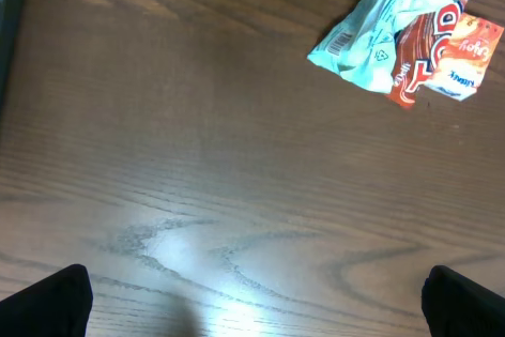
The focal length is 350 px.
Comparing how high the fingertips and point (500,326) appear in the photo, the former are higher.
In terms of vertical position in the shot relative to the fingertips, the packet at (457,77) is further up.
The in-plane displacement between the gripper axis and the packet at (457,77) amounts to 0.183 m to the right and 0.003 m up.
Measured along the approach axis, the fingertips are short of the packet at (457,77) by 0.246 m.
